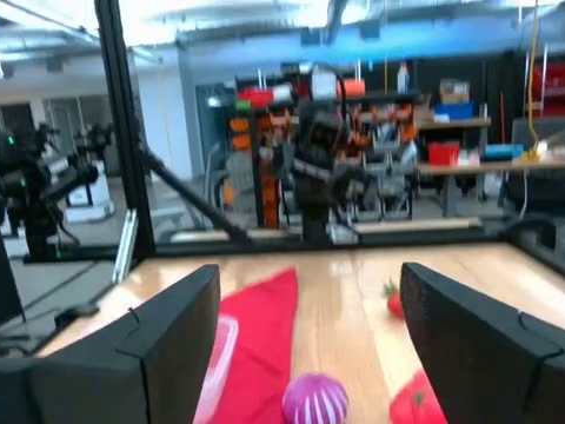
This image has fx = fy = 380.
To line the gripper up with the purple-white striped ball, it should move 25 mm to the right and 196 mm down.
To be in line with the large red fruit at (416,404), the fingertips should slide 101 mm to the right.
The camera depth at the purple-white striped ball is 310 mm.
In the end effector frame, the vertical misalignment between the approach axis and the large red fruit at (416,404) is 186 mm down.
